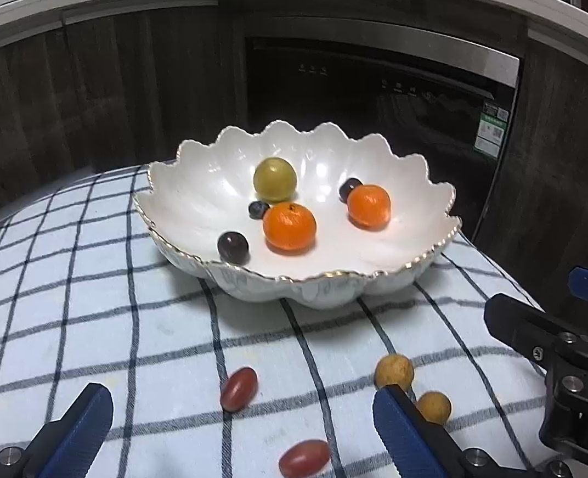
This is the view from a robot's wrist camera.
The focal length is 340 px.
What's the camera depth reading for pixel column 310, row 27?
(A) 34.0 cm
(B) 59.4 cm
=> (B) 59.4 cm
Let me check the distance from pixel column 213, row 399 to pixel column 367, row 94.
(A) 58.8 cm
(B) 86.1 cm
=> (A) 58.8 cm
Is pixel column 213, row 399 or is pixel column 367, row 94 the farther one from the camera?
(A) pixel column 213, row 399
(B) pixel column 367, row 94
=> (B) pixel column 367, row 94
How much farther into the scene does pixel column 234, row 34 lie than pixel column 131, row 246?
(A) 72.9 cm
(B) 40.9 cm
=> (B) 40.9 cm
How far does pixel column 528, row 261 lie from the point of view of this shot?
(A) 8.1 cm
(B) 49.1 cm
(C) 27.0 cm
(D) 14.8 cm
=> (B) 49.1 cm
